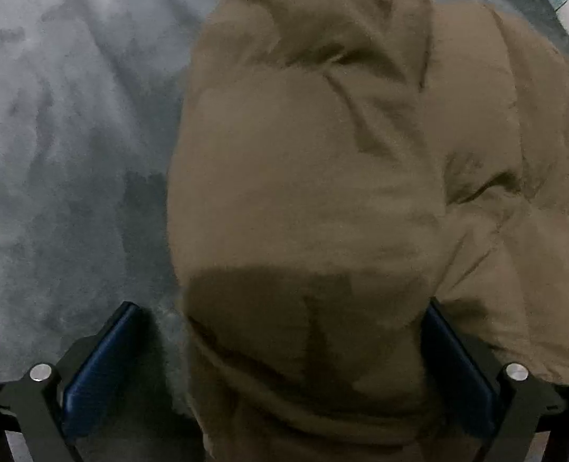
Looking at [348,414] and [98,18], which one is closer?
[348,414]

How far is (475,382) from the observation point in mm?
70

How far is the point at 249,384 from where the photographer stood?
0.09m

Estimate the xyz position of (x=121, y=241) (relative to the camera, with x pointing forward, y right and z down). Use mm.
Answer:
(107, -59, 4)

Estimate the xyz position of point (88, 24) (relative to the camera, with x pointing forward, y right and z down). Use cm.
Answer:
(13.7, -11.5, -12.1)

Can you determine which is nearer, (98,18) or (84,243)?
(84,243)

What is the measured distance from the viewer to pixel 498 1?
572mm

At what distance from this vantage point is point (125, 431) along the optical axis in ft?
0.28

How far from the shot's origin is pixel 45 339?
0.08 meters

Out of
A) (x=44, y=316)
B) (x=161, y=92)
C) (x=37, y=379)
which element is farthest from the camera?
(x=161, y=92)

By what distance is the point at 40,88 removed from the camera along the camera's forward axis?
0.11 metres

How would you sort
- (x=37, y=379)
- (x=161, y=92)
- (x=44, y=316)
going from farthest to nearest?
(x=161, y=92) > (x=44, y=316) > (x=37, y=379)

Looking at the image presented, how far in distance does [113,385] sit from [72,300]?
3.4 cm

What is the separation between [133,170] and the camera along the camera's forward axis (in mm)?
118

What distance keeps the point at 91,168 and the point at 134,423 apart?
98mm

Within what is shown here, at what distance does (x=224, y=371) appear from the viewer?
0.09 m

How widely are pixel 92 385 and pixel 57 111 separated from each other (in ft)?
0.39

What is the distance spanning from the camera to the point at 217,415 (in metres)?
0.09

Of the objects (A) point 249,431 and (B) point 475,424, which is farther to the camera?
(A) point 249,431

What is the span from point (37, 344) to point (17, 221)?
0.05 metres

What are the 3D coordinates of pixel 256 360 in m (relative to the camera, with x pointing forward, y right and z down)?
(0.092, -0.008, 0.039)

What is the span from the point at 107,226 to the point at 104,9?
0.15 meters
